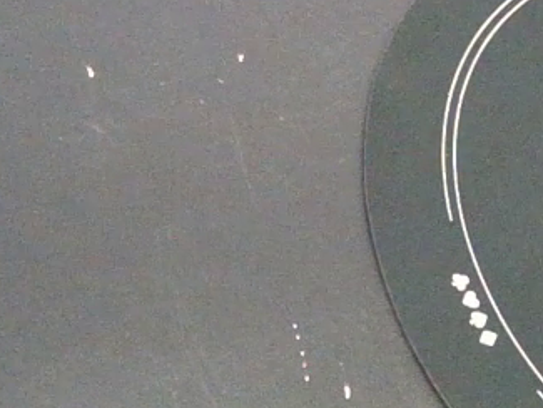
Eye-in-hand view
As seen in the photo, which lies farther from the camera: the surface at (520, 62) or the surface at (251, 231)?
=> surface at (520, 62)
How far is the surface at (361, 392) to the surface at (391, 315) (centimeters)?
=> 4.3
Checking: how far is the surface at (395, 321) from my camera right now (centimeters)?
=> 32.6
